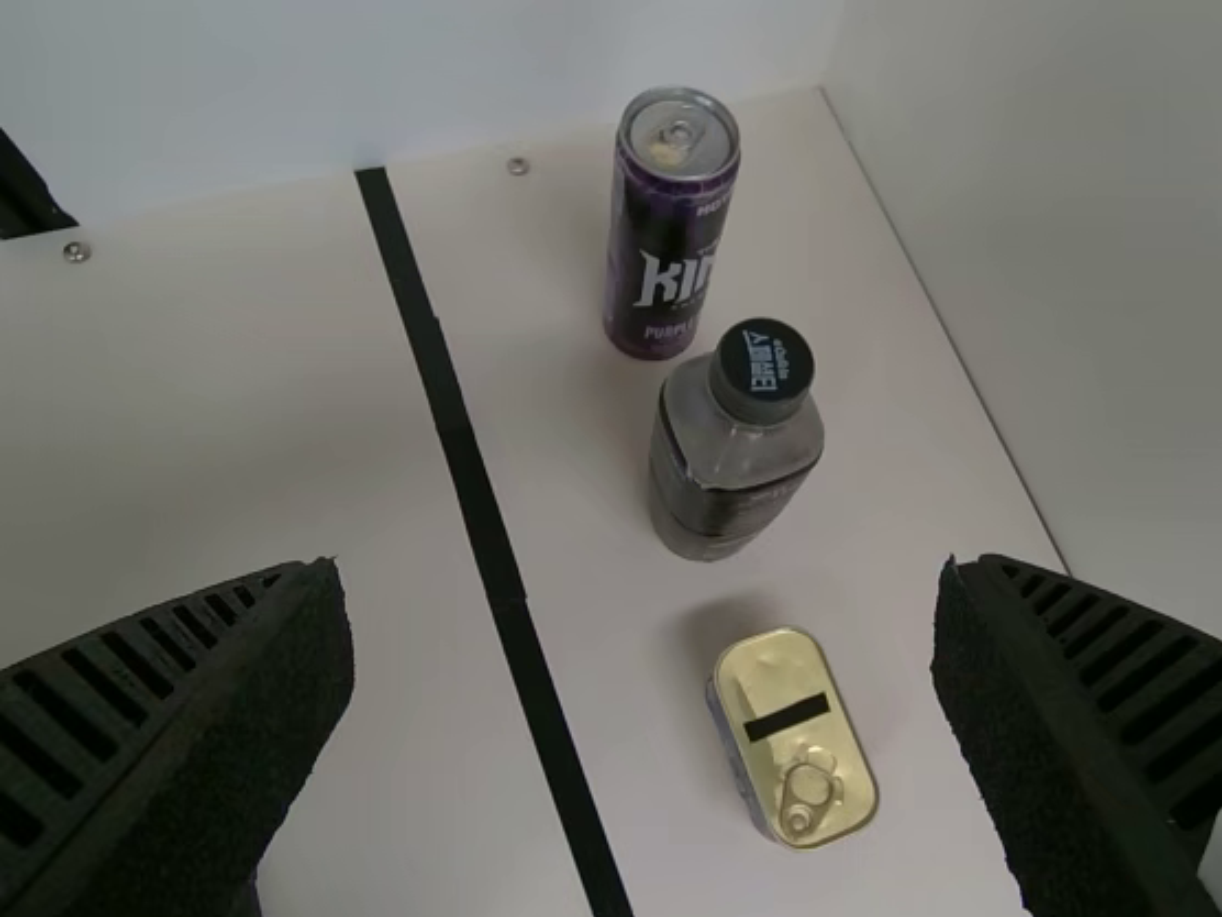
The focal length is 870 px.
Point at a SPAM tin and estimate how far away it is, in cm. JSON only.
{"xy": [768, 671], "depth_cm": 41.6}
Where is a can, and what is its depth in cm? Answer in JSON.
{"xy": [664, 256], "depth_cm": 42.1}
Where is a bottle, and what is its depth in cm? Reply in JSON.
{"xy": [732, 467], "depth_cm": 36.4}
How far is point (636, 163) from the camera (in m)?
0.38
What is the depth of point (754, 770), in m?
0.40
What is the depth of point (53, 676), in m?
0.08
